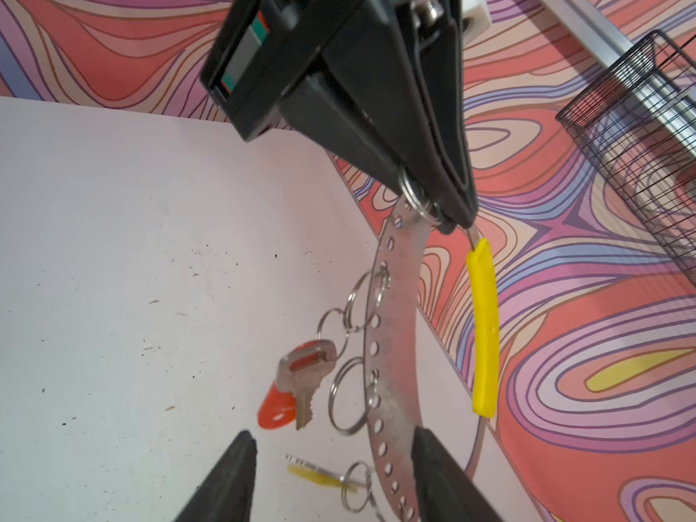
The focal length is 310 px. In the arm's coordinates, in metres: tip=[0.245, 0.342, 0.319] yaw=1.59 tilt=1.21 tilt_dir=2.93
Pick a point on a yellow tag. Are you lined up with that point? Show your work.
Yellow tag: pixel (316, 469)
Going straight down, the gripper lands at: (161, 510)
Offset right in the picture: about 0.167 m
Offset up in the picture: about 0.042 m
Picture right, in the arm's axes = (cos(yaw), sin(yaw)) = (cos(1.59), sin(1.59)) = (-0.019, 1.000)
Picture up, in the arm's axes = (-sin(yaw), cos(yaw)) = (-1.000, -0.019)
Move = offset right * picture right + offset up * picture up = 0.167 * (-0.019, 1.000) + 0.042 * (-1.000, -0.019) = (-0.045, 0.166) m
New position = tip + move = (0.245, 0.342) + (-0.045, 0.166) = (0.200, 0.508) m
Length of the move = sqrt((-0.045)^2 + 0.166^2) = 0.172 m
Lined up (within 0.02 m)? 0.172 >= 0.02, so no
